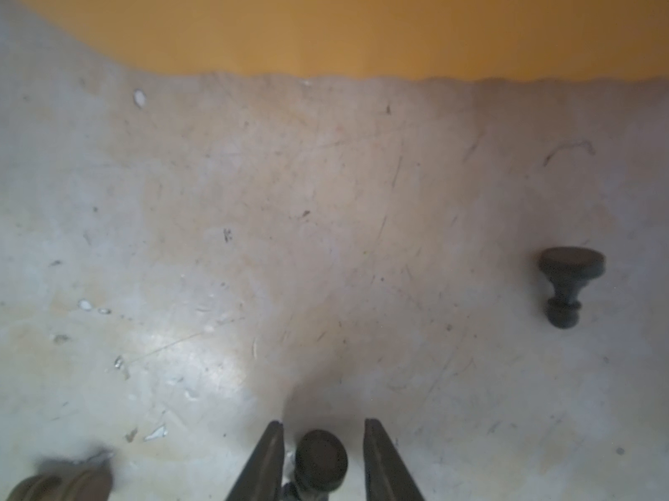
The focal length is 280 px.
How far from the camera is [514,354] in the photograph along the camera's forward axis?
10.0 centimetres

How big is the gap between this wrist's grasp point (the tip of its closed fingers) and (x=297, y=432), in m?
0.014

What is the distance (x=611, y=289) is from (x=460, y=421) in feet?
0.221

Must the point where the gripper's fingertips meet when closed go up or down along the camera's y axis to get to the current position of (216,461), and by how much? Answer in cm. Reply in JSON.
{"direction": "down", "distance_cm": 1.8}

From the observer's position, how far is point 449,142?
0.302 feet

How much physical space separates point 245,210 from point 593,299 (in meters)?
0.122

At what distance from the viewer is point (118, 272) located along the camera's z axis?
0.090 meters

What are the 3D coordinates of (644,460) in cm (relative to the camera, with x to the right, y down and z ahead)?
(11.7, 7.4, 10.7)

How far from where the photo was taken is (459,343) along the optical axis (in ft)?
0.325

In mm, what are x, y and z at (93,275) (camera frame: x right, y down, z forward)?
(-80, 8, 90)

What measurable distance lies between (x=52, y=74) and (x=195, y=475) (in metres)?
0.132

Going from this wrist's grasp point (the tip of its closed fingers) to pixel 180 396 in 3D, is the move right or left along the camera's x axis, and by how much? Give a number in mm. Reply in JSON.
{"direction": "left", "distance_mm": 52}

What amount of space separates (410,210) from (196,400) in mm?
96

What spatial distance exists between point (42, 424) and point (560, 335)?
0.185 meters

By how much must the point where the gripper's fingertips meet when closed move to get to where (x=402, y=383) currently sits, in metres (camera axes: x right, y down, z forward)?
(0.026, -0.010, 0.006)

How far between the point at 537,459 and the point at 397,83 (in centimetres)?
13.5

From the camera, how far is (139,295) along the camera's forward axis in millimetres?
91

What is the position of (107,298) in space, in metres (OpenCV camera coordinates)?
(-0.076, 0.015, 0.091)

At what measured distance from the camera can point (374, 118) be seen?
90 mm

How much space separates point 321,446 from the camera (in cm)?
9.4

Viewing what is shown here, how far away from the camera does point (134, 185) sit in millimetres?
88

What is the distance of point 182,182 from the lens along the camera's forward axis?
0.089 meters
